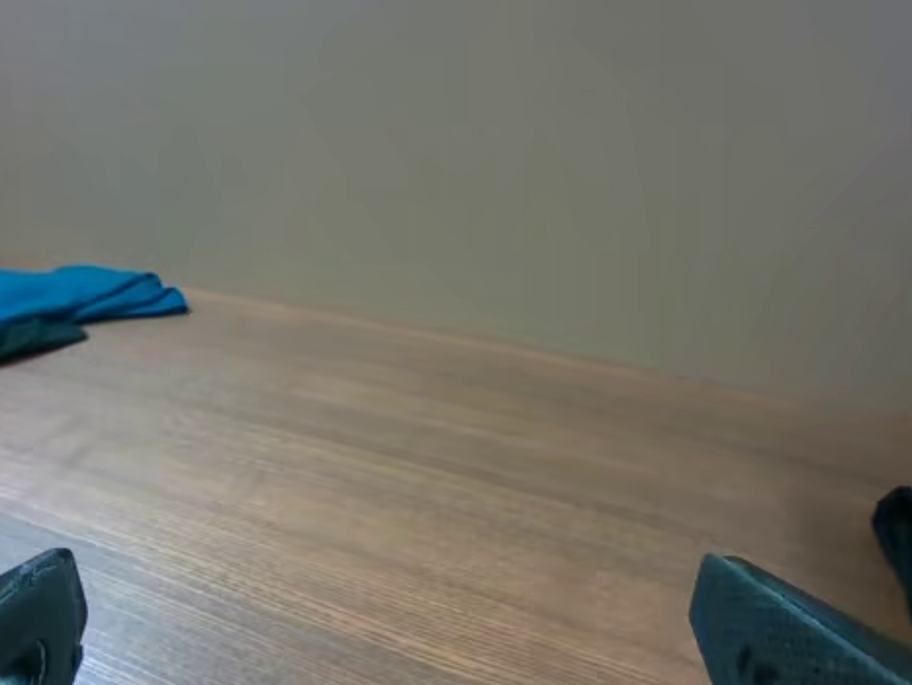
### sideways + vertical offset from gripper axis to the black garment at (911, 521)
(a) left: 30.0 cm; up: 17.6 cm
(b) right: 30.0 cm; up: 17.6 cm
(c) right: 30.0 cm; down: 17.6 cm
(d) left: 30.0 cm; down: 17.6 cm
(c)

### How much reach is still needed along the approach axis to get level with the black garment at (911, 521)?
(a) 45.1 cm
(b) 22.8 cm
(b)

